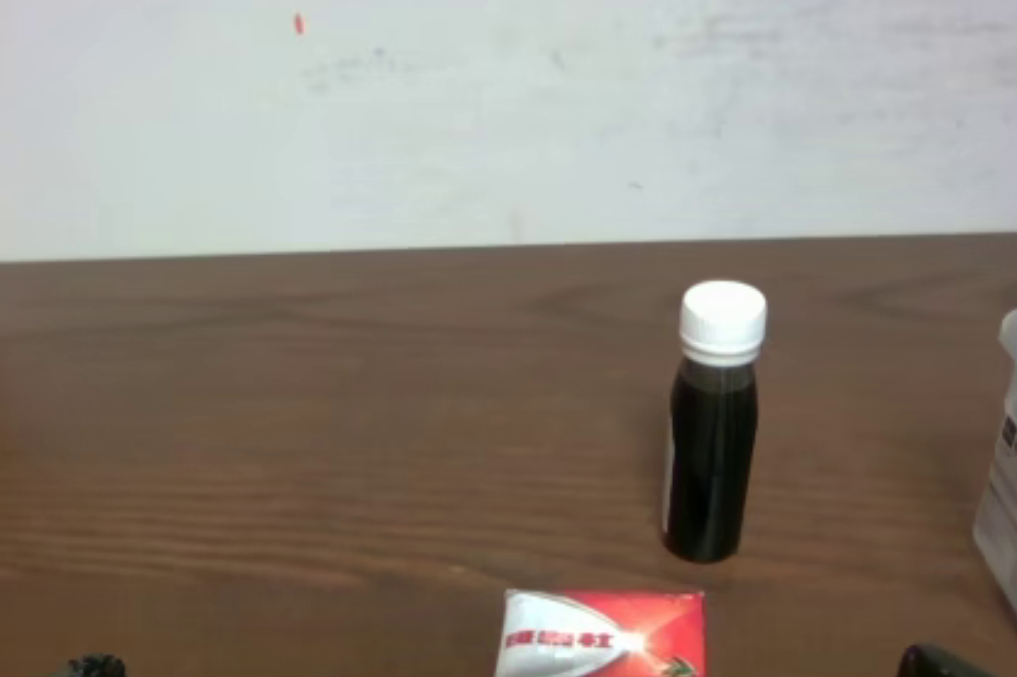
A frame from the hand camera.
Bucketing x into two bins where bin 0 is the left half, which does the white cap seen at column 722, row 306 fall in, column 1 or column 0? Column 1
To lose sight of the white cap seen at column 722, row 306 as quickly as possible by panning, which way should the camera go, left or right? Left
